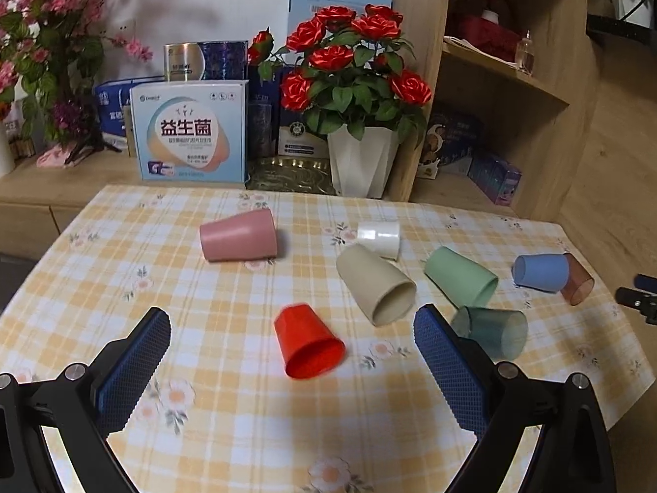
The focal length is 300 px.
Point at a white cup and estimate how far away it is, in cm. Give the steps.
Location: (381, 237)
Edges: (357, 240), (400, 240)
Apparent span = 400 − 357 = 43 px
Real span ≈ 6.7 cm
Depth = focal length × real span ÷ apparent span = 300 × 6.7 ÷ 43 = 46.7 cm
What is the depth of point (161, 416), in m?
0.24
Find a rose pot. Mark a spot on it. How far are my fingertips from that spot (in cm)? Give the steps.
Where the fingertips would meet: pixel (289, 300), depth ≈ 13.1 cm
Rose pot: pixel (359, 163), depth ≈ 60.5 cm
Ahead = object depth − fingertip depth = 60.5 − 13.1 = 47.4 cm
Right of the fingertips ≈ 14.2 cm
Down from the fingertips ≈ -15.2 cm
Straight-line distance = √(ahead² + right² + down²) = √(47.4² + 14.2² + (-15.2)²) = 51.8 cm
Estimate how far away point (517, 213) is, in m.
0.70
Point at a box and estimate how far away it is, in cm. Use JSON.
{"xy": [189, 126], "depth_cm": 63.0}
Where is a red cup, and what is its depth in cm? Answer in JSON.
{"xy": [304, 361], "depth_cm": 31.1}
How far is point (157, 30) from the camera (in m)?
0.74
